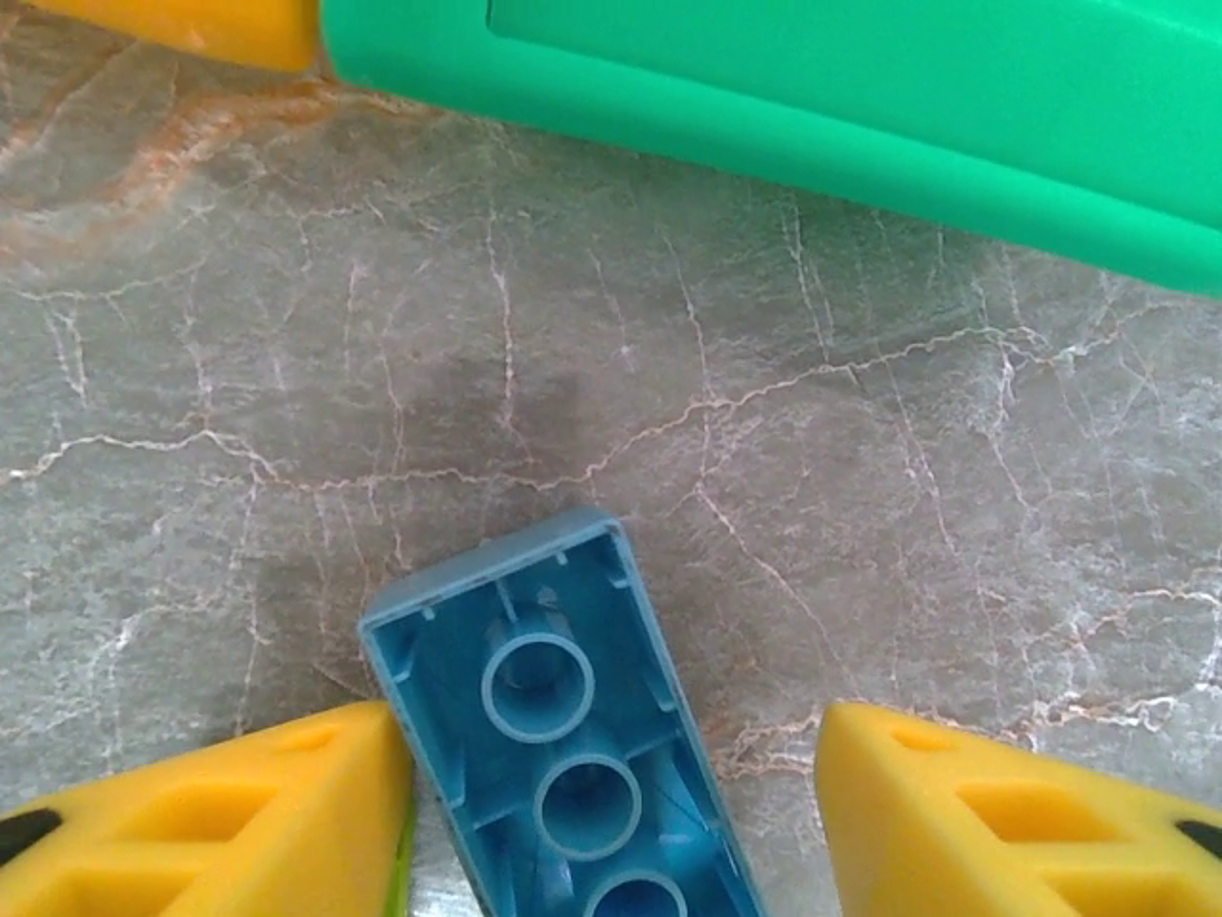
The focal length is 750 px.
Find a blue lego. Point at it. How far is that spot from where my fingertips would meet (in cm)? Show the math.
Where the fingertips would meet: pixel (611, 738), depth: about 9.4 cm
Blue lego: pixel (520, 658), depth: about 9.1 cm
Forward = object depth - fingertip depth = 9.1 - 9.4 = -0.3 cm
Right of the fingertips: about -1.1 cm
Down from the fingertips: about -1.1 cm
Total distance = sqrt(forward^2 + right^2 + down^2) = sqrt((-0.3)^2 + (-1.1)^2 + (-1.1)^2) = 1.6 cm
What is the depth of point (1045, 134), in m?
0.078
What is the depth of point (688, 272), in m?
0.111
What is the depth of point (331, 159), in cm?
10.3
